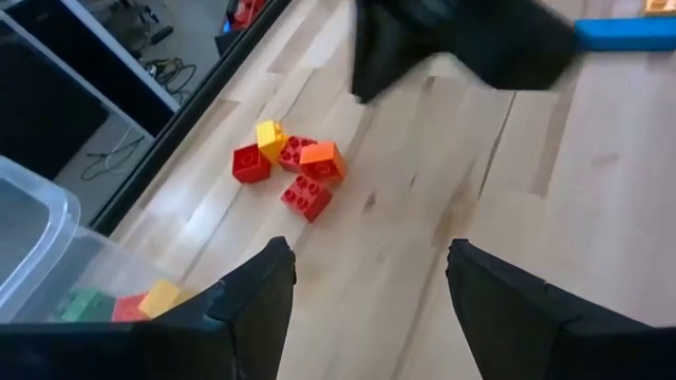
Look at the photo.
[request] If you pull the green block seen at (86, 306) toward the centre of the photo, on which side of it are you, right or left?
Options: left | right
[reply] right
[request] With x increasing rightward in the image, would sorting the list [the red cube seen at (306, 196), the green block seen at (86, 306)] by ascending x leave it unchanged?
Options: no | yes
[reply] no
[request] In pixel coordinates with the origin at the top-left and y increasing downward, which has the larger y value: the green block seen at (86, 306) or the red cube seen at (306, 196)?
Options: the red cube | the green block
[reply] the green block
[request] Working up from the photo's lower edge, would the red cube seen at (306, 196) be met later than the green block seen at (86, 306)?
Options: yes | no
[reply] yes
